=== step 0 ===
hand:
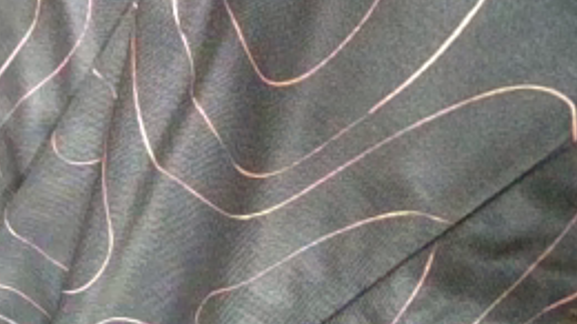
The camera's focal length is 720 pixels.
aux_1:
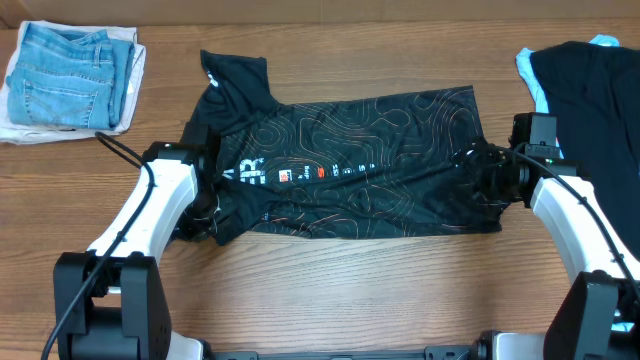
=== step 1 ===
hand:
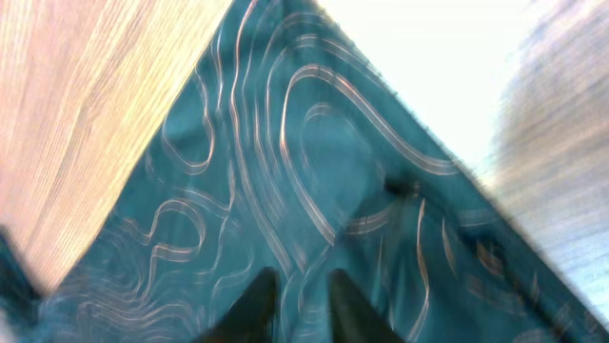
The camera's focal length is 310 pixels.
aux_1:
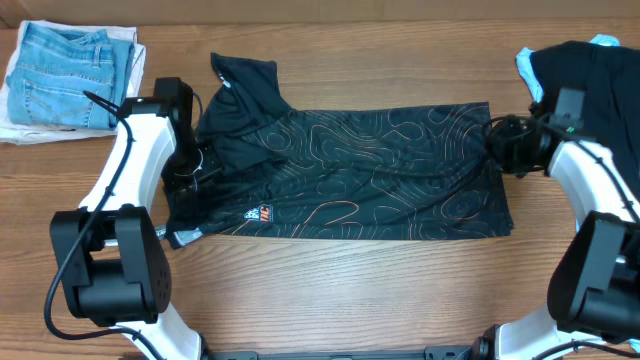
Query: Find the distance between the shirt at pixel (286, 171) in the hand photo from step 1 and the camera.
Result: Somewhere near 172 millimetres.
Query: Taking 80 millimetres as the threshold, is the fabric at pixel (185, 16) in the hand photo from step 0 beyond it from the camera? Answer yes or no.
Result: yes
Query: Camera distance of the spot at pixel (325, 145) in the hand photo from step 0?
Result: Roughly 166 millimetres from the viewpoint.
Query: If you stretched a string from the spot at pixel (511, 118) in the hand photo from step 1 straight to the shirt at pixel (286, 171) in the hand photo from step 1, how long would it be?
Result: ~106 millimetres
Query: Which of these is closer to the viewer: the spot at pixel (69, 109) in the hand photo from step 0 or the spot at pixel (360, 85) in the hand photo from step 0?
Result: The closer one is the spot at pixel (360, 85) in the hand photo from step 0.
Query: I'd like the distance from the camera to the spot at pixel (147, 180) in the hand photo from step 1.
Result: The spot at pixel (147, 180) in the hand photo from step 1 sits about 235 millimetres away.
